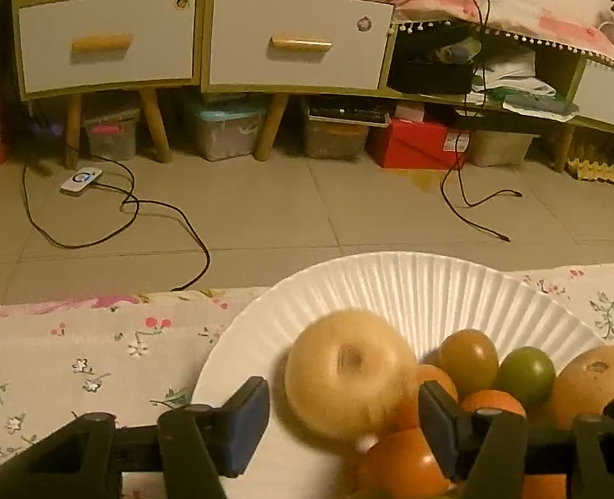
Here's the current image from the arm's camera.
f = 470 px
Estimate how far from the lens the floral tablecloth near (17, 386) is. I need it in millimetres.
192 millimetres.
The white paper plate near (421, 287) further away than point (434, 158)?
nope
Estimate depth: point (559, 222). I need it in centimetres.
That's 102.3 centimetres.
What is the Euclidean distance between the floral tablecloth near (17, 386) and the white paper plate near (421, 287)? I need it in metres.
Best guess: 0.216 metres.
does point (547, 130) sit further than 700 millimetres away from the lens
yep
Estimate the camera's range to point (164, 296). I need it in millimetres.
Roughly 259 millimetres from the viewpoint.
